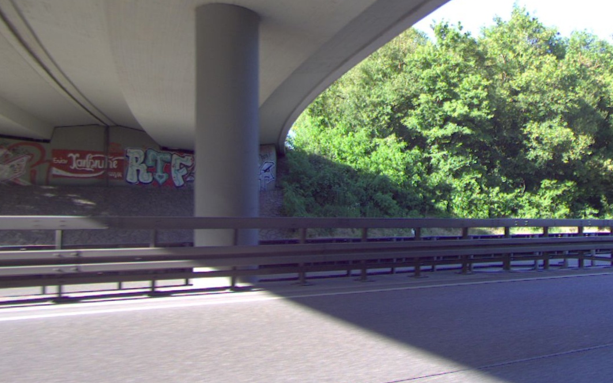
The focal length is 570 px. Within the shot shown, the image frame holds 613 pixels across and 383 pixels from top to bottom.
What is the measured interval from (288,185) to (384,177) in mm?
5858

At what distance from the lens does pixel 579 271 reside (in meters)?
12.0

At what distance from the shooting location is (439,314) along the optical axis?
24.0 feet

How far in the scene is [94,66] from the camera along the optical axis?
18.6 meters

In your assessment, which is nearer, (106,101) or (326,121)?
(106,101)

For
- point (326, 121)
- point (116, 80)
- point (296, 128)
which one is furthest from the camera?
point (296, 128)

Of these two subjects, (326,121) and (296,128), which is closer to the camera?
(326,121)

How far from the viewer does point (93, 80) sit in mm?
20910

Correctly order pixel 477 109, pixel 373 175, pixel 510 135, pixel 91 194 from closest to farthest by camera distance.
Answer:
pixel 91 194 → pixel 373 175 → pixel 477 109 → pixel 510 135

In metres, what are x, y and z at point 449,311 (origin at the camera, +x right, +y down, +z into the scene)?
(1.90, 1.53, 7.47)

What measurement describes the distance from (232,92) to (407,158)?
87.9 ft

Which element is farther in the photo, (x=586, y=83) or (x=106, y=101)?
(x=586, y=83)

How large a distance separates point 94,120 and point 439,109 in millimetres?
20657

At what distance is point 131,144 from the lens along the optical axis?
30561 mm

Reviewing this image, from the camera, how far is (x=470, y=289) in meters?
9.23

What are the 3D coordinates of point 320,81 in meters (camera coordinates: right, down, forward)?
(0.49, -3.72, 20.04)

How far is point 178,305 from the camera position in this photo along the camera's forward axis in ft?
24.8

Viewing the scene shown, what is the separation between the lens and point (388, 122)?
39.8m

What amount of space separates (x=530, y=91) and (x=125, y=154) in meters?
25.7

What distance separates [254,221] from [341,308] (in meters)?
2.52

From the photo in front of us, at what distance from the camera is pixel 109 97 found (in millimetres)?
23682

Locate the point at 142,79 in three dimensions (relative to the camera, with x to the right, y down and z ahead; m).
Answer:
(-4.84, -3.19, 16.93)

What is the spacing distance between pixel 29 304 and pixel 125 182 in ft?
78.2
